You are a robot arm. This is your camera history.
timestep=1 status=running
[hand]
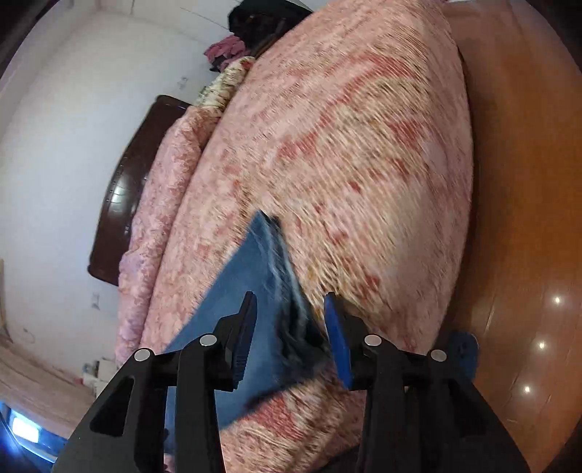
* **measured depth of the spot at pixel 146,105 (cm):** 150.7
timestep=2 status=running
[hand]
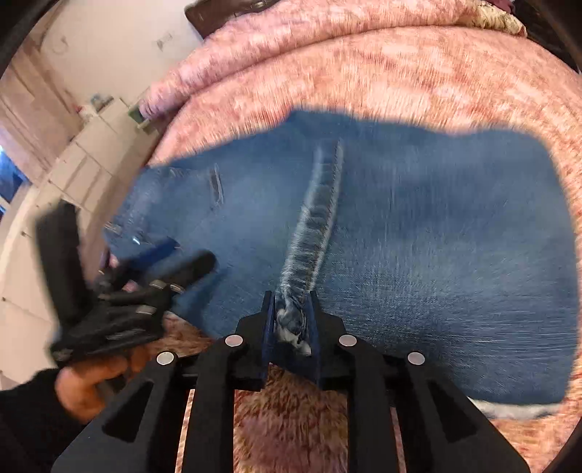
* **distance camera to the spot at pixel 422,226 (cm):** 13.2
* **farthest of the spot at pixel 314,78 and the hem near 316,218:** spot at pixel 314,78
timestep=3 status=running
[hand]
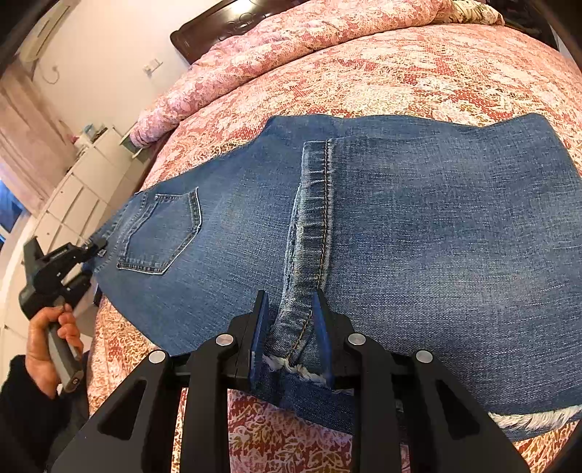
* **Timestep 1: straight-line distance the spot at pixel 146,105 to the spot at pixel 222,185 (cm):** 205.7
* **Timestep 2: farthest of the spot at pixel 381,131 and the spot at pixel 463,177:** spot at pixel 381,131
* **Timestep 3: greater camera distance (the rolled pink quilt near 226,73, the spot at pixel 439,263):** rolled pink quilt near 226,73
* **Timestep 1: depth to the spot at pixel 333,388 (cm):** 11.2
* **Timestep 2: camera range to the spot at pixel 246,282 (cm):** 16.8
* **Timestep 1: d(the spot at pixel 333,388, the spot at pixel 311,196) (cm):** 13.6
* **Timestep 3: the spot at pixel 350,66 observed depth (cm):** 29.3
